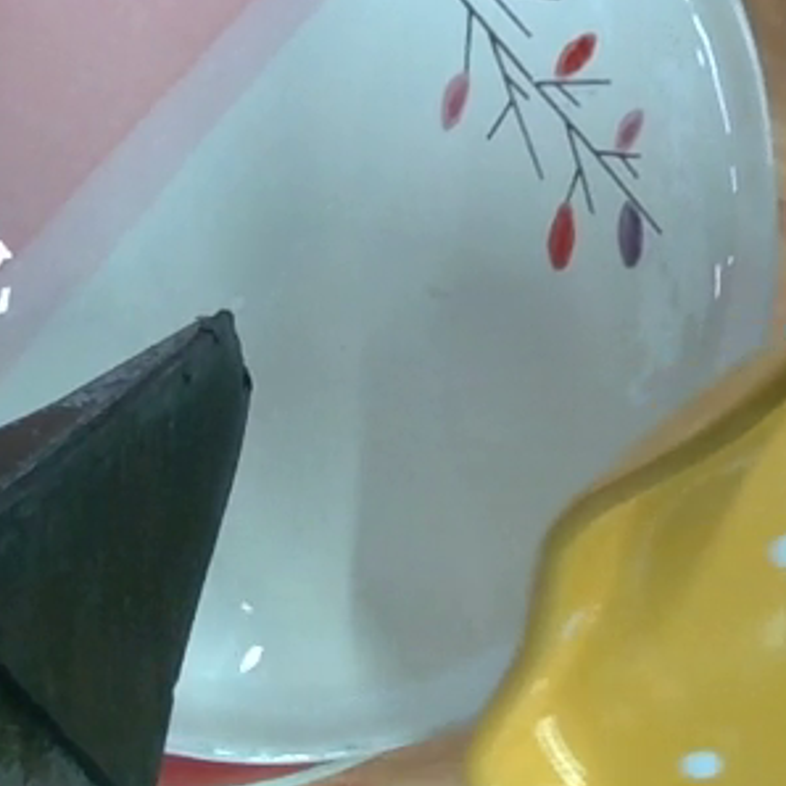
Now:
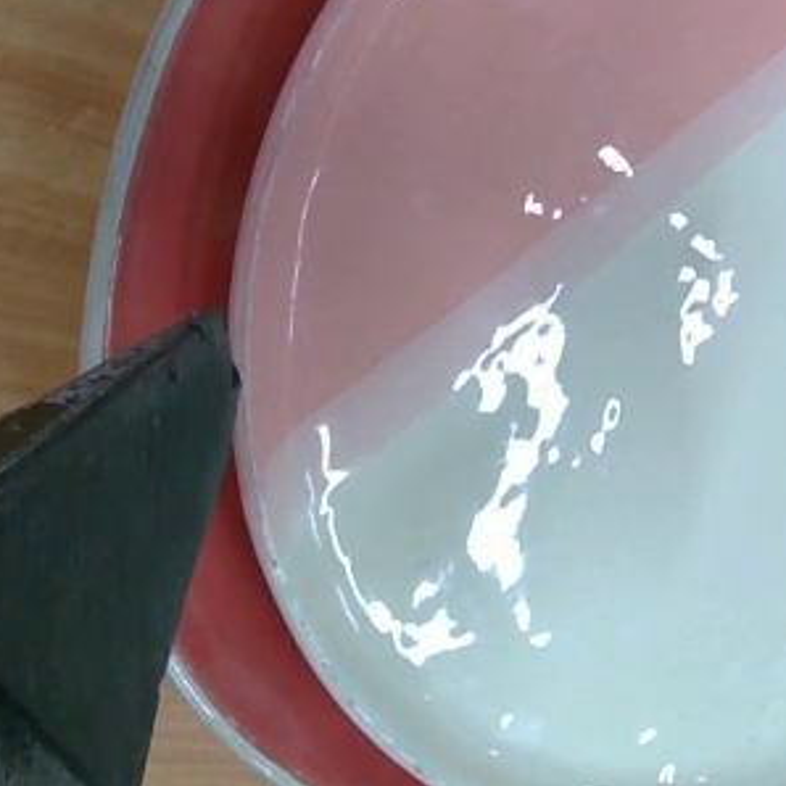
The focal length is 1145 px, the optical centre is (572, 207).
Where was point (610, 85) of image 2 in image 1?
[119, 18]
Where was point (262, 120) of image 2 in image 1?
out of view
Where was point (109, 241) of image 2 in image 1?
out of view
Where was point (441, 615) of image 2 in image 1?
hidden
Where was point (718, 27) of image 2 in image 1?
out of view
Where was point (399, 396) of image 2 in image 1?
out of view
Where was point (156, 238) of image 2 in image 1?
out of view
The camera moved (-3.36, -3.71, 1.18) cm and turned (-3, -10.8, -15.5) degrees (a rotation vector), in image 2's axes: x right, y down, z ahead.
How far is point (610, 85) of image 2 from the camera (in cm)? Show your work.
Same point in image 1: (119, 18)
Lens distortion: small
Without the rotation = (119, 18) rotated by (3, 10.8, 15.5) degrees = (418, -115)
Parallax in y = -115 - 85 = -200 px
Pixels from centre = -115 - 207 = -322 px
Depth = (focal length * move down - pixels from centre * move ahead) / parallax = (1145 * (-3.71) - (-322) * 1.18) / (-200) = (-4247.95 - (-379.96)) / (-200) = -3867.99 / (-200) = 19.3 cm
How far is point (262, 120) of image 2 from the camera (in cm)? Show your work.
Same point in image 1: out of view, so can't triangulate
Depth by eye: about 16.7 cm
